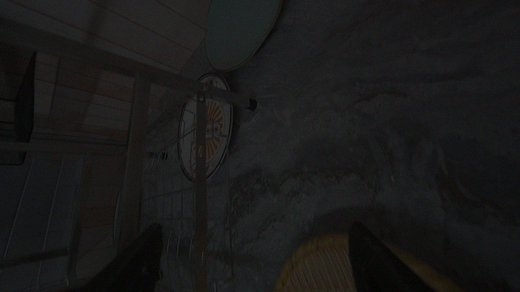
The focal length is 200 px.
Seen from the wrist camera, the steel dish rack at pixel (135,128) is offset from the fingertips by 10 cm left.
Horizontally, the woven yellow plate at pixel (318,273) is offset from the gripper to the right.
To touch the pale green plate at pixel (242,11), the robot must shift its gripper 2 cm left, 8 cm up and 33 cm forward.
